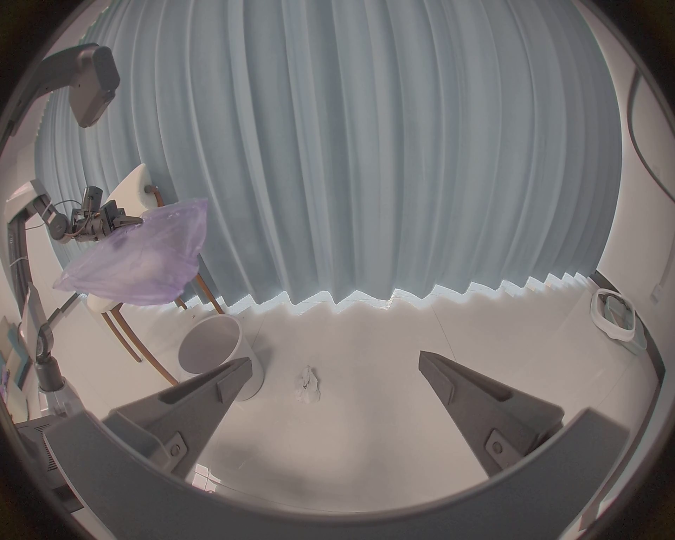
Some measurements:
### I'd like to know the distance between the surface at x=226, y=192 and the surface at x=259, y=417. Use a full sentence.
The real-world distance between the surface at x=226, y=192 and the surface at x=259, y=417 is approximately 799 millimeters.

### The surface at x=282, y=325 is how far from the camera? Use a full sentence.
Measured from the camera, the surface at x=282, y=325 is 798 millimeters away.

### Does the surface at x=287, y=379 fall at a range of less than 400 millimeters from the camera? Answer yes or no.
No.

### Q: distance between the surface at x=311, y=364 and the surface at x=417, y=234? Use a full sentence.
From the surface at x=311, y=364 to the surface at x=417, y=234 it is 633 millimeters.

### How far apart are the surface at x=287, y=379 and the surface at x=445, y=238 in real space, point to point? Use a full sentence.
The surface at x=287, y=379 and the surface at x=445, y=238 are 806 millimeters apart.

